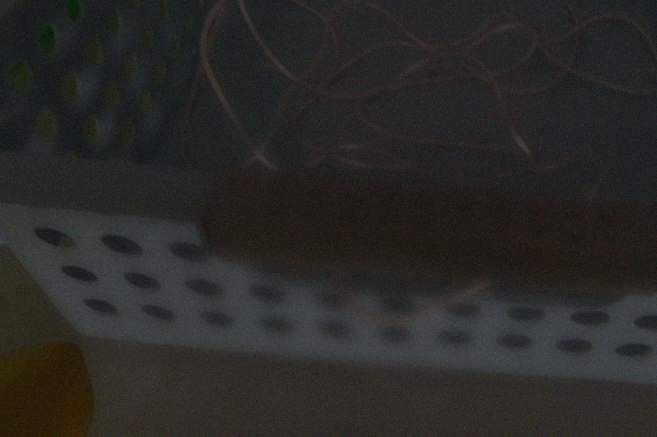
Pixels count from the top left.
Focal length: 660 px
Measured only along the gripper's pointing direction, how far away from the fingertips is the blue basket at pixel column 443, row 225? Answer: Ignoring sideways offset, the blue basket at pixel column 443, row 225 is ahead of the fingertips along the tool axis by 2.1 cm.
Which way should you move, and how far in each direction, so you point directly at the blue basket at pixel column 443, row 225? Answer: To line the gripper up with the blue basket at pixel column 443, row 225, it should move 0.5 cm to the right and 1.2 cm up.
